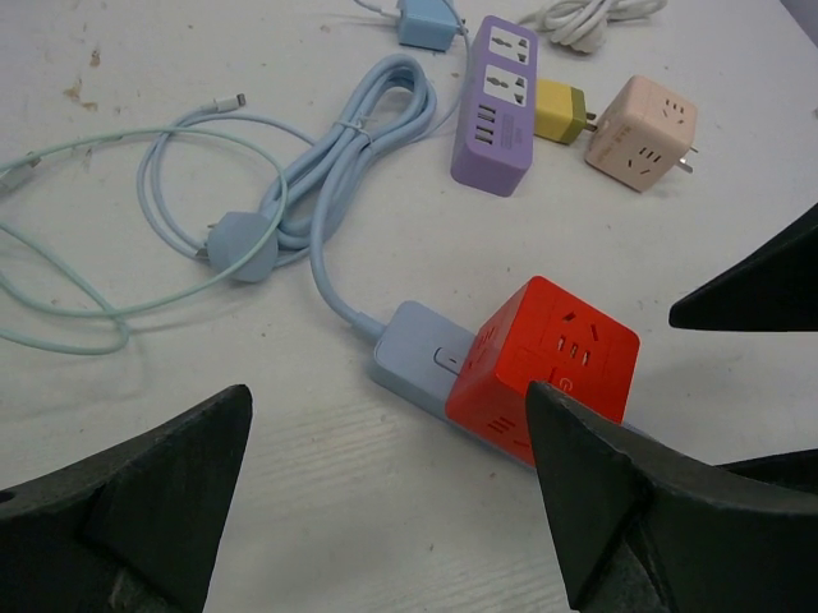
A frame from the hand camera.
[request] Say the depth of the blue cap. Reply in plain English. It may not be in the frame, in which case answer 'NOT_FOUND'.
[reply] NOT_FOUND
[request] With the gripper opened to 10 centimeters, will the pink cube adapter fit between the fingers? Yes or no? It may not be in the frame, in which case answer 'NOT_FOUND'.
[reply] yes
